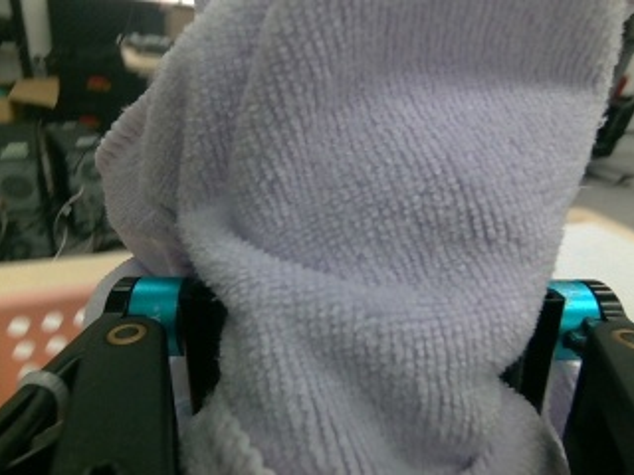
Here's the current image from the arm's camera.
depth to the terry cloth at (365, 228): 6.4 cm.
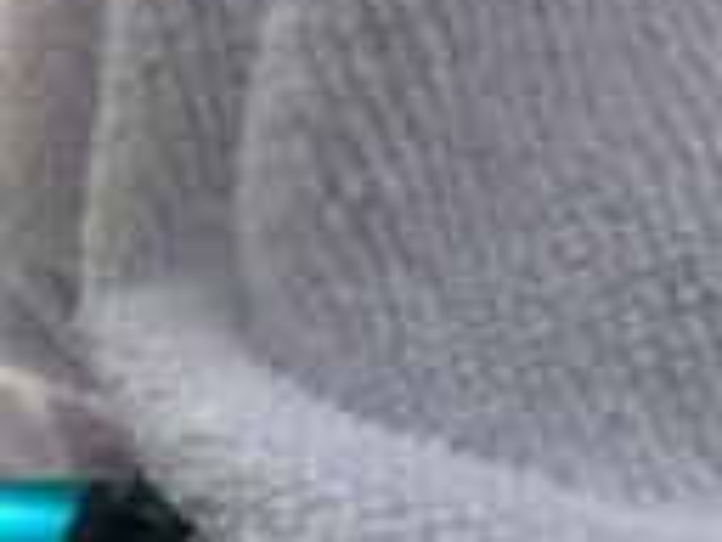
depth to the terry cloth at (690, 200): 6.1 cm.
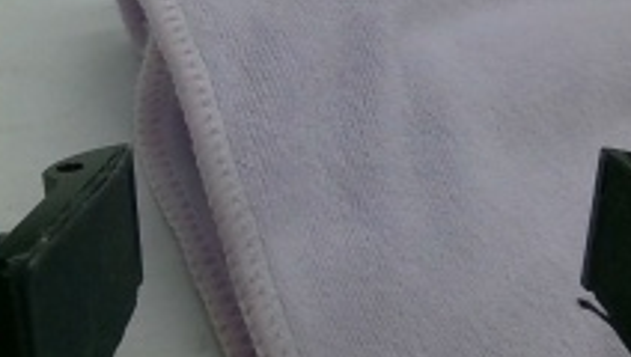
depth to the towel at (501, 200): 14.6 cm.
